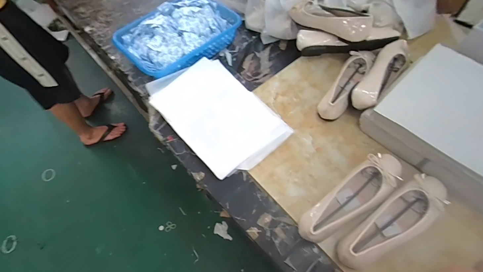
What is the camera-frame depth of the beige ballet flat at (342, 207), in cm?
49.7
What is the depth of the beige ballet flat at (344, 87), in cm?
64.1
